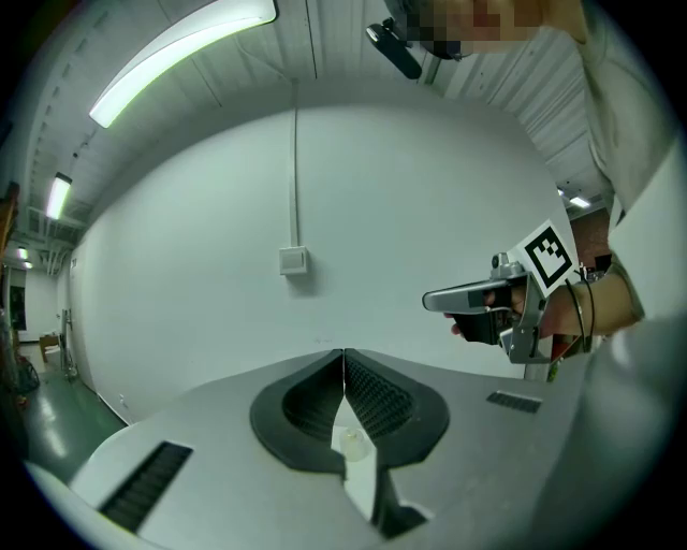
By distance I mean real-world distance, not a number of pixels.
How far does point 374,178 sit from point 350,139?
9.74 inches

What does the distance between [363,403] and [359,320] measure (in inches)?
17.68

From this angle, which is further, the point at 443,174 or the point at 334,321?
the point at 443,174

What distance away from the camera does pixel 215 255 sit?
55.8 centimetres

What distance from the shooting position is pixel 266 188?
1.905ft

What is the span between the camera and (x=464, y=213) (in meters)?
0.561

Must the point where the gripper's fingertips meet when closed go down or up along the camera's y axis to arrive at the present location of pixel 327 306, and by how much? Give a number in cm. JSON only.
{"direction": "down", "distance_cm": 5.7}

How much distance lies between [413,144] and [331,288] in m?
0.748

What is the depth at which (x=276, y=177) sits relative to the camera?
58.5 cm

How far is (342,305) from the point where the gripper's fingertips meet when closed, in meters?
0.423

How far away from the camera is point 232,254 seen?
21.91 inches

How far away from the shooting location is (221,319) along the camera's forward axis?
0.532 metres

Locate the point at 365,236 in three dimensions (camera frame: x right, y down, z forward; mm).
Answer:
(77, -128, 552)

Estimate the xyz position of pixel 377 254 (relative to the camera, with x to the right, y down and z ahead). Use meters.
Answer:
(0.116, -0.067, 0.545)

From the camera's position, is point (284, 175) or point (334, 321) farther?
point (284, 175)

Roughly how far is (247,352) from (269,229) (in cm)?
47.1

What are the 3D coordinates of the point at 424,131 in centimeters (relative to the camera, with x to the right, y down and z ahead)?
(41.0, -71.9, 61.1)

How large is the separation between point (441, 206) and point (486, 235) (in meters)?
0.245

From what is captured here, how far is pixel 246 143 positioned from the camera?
615 mm

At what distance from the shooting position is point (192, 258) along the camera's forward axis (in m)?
0.560

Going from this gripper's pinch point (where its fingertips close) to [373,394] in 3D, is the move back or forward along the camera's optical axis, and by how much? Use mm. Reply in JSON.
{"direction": "back", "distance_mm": 34}

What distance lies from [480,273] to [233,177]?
3.732ft

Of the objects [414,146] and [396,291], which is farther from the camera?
[414,146]

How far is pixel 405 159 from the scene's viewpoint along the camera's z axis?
58.7 cm

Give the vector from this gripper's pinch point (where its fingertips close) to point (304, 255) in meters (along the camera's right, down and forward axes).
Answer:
(-0.132, -0.112, 0.395)
